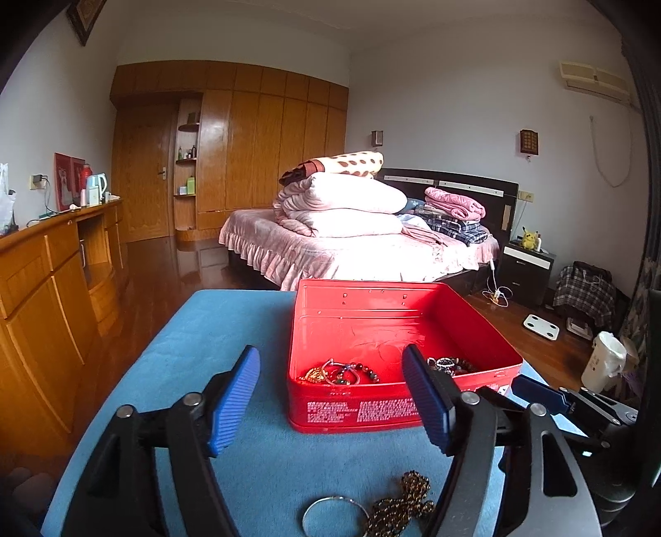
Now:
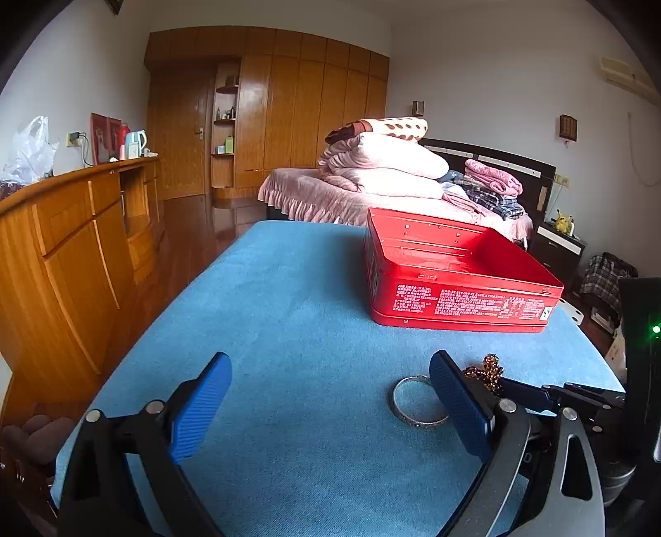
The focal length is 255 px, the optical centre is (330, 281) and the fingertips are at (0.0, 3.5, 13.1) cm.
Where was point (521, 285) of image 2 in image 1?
[466, 380]
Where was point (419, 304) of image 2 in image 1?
[337, 415]
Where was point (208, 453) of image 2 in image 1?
out of view
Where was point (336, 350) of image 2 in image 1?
[245, 468]
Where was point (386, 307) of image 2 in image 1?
[300, 419]
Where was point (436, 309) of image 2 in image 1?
[357, 418]
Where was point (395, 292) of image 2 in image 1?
[305, 408]
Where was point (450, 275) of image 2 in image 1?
[367, 389]
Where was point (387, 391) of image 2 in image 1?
[297, 515]
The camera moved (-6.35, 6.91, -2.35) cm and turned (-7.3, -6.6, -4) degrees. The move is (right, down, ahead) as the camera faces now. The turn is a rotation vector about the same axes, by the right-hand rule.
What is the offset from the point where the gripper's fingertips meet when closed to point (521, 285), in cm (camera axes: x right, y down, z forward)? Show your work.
Match in image 1: (466, 380)
Lens distortion: too large to triangulate
Estimated depth ≈ 21.3 cm
Right of the camera ≈ 20.2 cm
Down from the camera ≈ 0.4 cm
Offset = (right, down, depth) - fingertips = (20.2, 0.4, 21.3) - (0.0, 3.5, 13.1) = (20.2, -3.1, 8.2) cm
If I closed now, would that point be between the fingertips? no
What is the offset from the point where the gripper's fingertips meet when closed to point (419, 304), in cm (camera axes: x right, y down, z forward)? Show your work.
Match in image 1: (337, 415)
Lens distortion: too large to triangulate
Estimated depth ≈ 23.2 cm
Right of the camera ≈ 8.5 cm
Down from the camera ≈ 2.2 cm
Offset = (right, down, depth) - fingertips = (8.5, 2.2, 23.2) - (0.0, 3.5, 13.1) = (8.5, -1.3, 10.1) cm
If I closed now, would that point be between the fingertips? no
